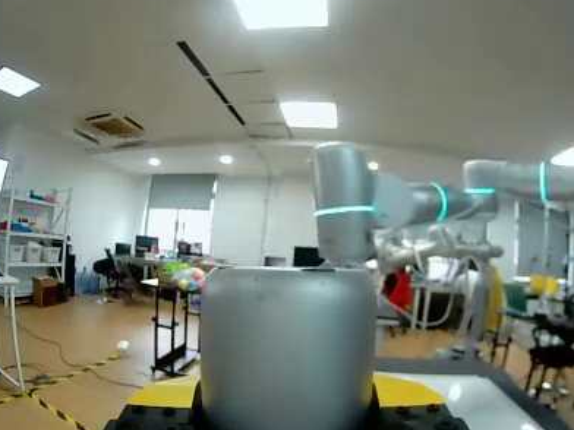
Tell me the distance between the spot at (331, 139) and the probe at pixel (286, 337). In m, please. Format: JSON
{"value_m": 4.18}
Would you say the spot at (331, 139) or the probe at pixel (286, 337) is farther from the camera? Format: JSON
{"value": "spot at (331, 139)"}
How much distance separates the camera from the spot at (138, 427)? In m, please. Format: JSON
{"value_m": 0.06}
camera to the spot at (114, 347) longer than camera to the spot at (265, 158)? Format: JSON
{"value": false}
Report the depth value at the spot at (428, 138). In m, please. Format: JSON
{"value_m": 3.55}
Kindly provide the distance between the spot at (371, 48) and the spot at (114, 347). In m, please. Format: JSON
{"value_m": 3.45}
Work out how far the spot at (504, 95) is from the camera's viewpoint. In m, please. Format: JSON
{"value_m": 2.26}
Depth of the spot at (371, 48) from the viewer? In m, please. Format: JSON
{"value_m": 2.14}
